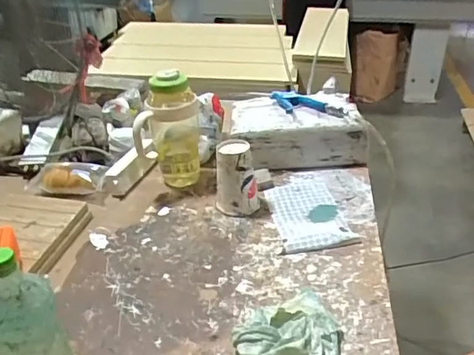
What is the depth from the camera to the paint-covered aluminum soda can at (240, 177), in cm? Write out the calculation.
Edges: (238, 138), (237, 216)
Physical span parallel to the image plane ≈ 14.7 cm
Apparent span = √((238 − 237)² + (216 − 138)²) = 78 px
Focal length ≈ 500 px
Depth = focal length × physical span / apparent span = 500 × 14.7 / 78 = 94.2 cm
